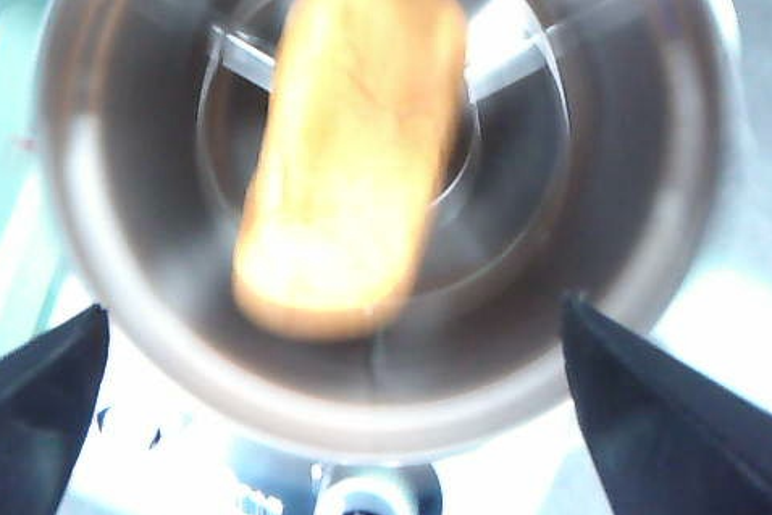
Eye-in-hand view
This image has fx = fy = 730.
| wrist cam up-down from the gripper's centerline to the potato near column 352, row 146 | Up 13 millimetres |
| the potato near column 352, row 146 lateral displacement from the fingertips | Right 3 millimetres |
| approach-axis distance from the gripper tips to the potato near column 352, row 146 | 50 millimetres |
